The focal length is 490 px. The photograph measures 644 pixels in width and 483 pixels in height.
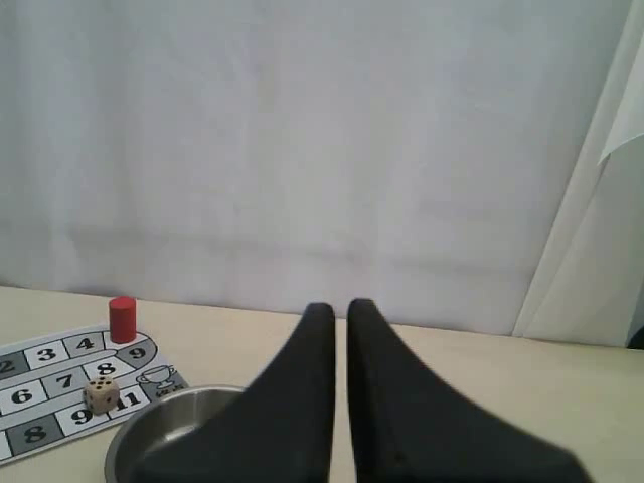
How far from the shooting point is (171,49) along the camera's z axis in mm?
660

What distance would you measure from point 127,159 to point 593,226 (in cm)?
68.3

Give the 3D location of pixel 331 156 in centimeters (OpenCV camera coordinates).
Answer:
(1.5, -9.3, 70.6)

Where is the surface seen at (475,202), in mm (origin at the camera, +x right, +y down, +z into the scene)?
(226, -28, 726)

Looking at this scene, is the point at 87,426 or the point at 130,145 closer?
the point at 87,426

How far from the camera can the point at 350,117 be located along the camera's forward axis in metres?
0.686

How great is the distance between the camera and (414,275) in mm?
772

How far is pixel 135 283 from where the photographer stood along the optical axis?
2.591ft

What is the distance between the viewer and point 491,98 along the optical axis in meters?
0.672

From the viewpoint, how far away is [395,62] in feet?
2.159

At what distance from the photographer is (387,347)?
0.296 feet

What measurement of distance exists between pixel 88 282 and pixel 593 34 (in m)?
0.805

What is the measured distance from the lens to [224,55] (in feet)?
2.167

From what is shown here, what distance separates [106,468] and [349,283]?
17.11 inches

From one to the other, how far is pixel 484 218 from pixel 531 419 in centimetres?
27.5

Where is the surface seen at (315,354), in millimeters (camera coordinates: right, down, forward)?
(-1, 24, 88)

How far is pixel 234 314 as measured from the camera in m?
0.781

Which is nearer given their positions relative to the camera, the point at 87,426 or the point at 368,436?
the point at 368,436

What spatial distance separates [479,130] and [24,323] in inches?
27.00

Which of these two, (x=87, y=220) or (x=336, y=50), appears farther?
(x=87, y=220)

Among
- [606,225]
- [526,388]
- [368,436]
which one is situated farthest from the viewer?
[606,225]

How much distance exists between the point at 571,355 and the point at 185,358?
58.1 centimetres

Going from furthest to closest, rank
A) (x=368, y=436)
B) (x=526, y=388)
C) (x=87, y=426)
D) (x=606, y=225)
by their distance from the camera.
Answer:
(x=606, y=225) → (x=526, y=388) → (x=87, y=426) → (x=368, y=436)
